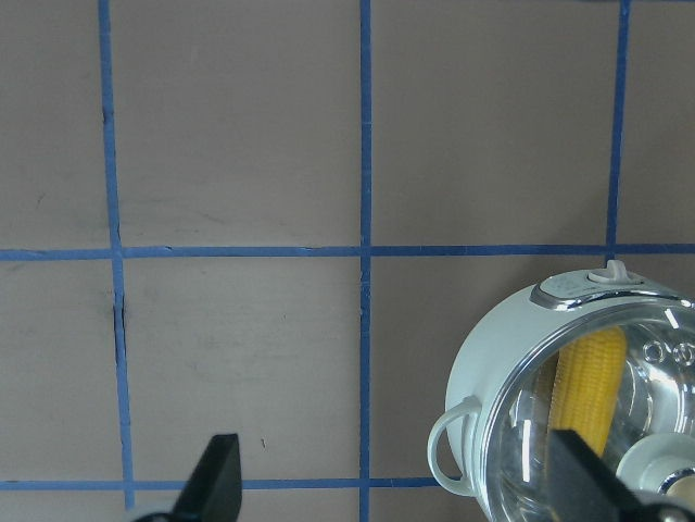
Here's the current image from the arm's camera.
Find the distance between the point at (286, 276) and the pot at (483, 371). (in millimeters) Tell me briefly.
About 204 millimeters apart.
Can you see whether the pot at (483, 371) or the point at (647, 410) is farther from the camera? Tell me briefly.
The point at (647, 410).
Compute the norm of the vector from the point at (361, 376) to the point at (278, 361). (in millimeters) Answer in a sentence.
I get 84 millimeters.
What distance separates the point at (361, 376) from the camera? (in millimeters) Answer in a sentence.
It's 502 millimeters away.
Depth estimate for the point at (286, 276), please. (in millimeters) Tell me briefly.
Roughly 489 millimeters.
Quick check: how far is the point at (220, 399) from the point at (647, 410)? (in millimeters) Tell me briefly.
409 millimeters or so.
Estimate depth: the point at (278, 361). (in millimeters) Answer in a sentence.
Its depth is about 498 millimeters.
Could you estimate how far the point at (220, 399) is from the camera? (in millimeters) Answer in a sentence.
The camera is 502 millimeters from the point at (220, 399).
